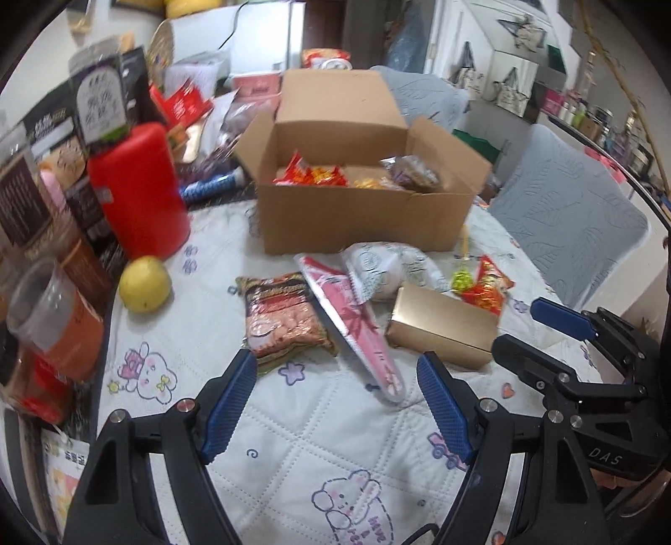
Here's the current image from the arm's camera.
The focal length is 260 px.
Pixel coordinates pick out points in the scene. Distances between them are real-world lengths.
Going straight from the spot at pixel 503,400 to the spot at pixel 459,195 covers 21 cm.
The distance of the spot at pixel 330,113 from the spot at pixel 410,85 is about 49 cm.
Of the two, the spot at pixel 459,195 and the spot at pixel 457,173, the farther is the spot at pixel 457,173.
Seen from the camera, of the spot at pixel 503,400 and the spot at pixel 330,113 the further one is the spot at pixel 330,113.
In this photo, of the spot at pixel 292,310 and the spot at pixel 410,85, the one closer to the camera is the spot at pixel 292,310.
The spot at pixel 541,329 appears at a camera distance of 23 cm.
